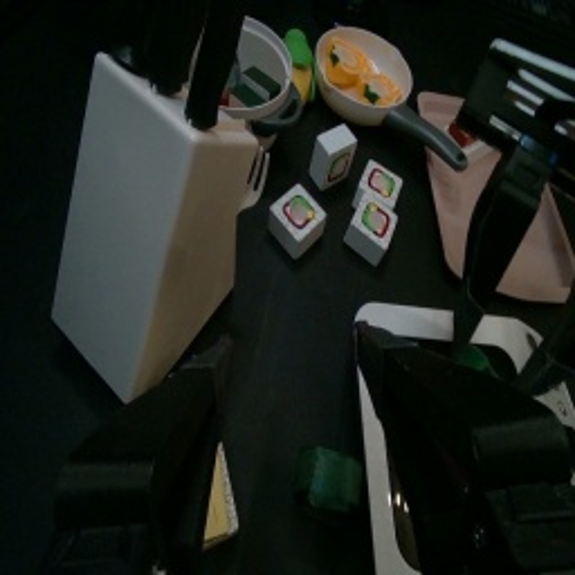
Q: What's the distance to pixel (x=72, y=360) from the camera position? In cm, please. Tell me briefly.
A: Pixel (x=72, y=360) has a depth from the camera of 24.2 centimeters.
Q: I need the actual distance from pixel (x=320, y=147) to pixel (x=293, y=185), not the on-screen one. In cm, please. Answer in a sentence.
A: Pixel (x=293, y=185) lies at a distance from pixel (x=320, y=147) of about 3.7 centimeters.
Q: Estimate depth: pixel (x=102, y=28). In cm, please. Tell me briefly.
A: The camera sees pixel (x=102, y=28) at a depth of 38.2 centimeters.
Q: What's the distance to pixel (x=261, y=326) from the camera position? In cm, please. Tell me briefly.
A: Pixel (x=261, y=326) has a depth from the camera of 27.5 centimeters.
Q: What distance is pixel (x=373, y=165) from the camera at? In cm, please. Tell me briefly.
A: The distance from the camera to pixel (x=373, y=165) is 34.5 centimeters.
Q: What is the distance between the camera and pixel (x=320, y=147)? In cm, please. Tell me briefly.
A: The photo places pixel (x=320, y=147) at a depth of 32.7 centimeters.
Q: Depth reading at pixel (x=293, y=185)? In cm, please. Answer in a sentence.
A: Relative to the camera, pixel (x=293, y=185) sits at a depth of 34.1 centimeters.
Q: Camera-to-pixel (x=342, y=232) range? In cm, please. Answer in a sentence.
A: Relative to the camera, pixel (x=342, y=232) sits at a depth of 32.7 centimeters.
